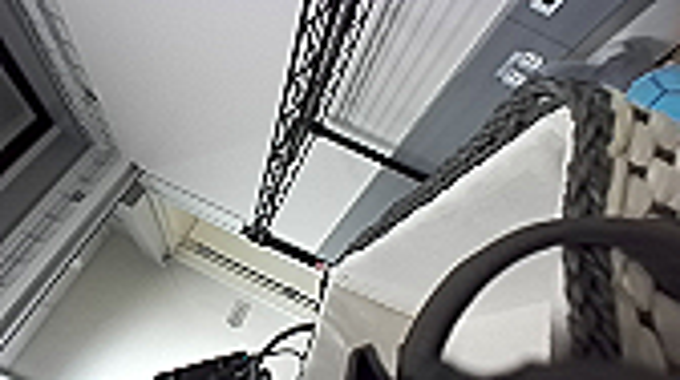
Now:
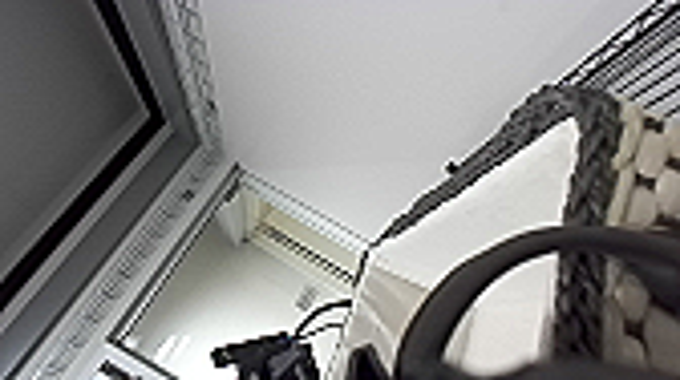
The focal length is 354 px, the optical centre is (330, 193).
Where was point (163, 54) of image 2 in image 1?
[22, 35]
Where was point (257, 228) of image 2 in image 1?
[180, 244]
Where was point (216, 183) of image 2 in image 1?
[110, 184]
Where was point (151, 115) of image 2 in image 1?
[37, 116]
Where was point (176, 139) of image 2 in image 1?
[64, 139]
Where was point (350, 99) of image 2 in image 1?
[208, 64]
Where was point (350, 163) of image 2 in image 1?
[233, 142]
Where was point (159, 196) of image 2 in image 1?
[45, 196]
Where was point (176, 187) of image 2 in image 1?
[62, 188]
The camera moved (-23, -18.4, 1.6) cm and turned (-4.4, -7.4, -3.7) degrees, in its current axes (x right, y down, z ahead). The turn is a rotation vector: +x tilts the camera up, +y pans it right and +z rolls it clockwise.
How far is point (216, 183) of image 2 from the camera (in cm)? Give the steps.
Match in image 1: (110, 184)
Lens distortion: small
With the camera's turn undone = (110, 184) rotated by (4.4, 7.4, 3.7) degrees = (170, 146)
Disparity in x = 170 - 216 = -46 px
Pixels from centre = 170 - 330 = -160 px
Depth = (focal length · move right - pixels from centre · move ahead) / disparity = (354 · (-23) - (-160) · 1.6) / (-46) = (-8142 - (-256)) / (-46) = -7886 / (-46) = 171.4 cm
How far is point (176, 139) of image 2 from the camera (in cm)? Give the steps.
Match in image 1: (64, 139)
Lens distortion: small
With the camera's turn undone = (64, 139) rotated by (4.4, 7.4, 3.7) degrees = (131, 102)
Disparity in x = 131 - 176 = -45 px
Pixels from centre = 131 - 330 = -199 px
Depth = (focal length · move right - pixels from centre · move ahead) / disparity = (354 · (-23) - (-199) · 1.6) / (-45) = (-8142 - (-318.4)) / (-45) = -7823.6 / (-45) = 173.9 cm
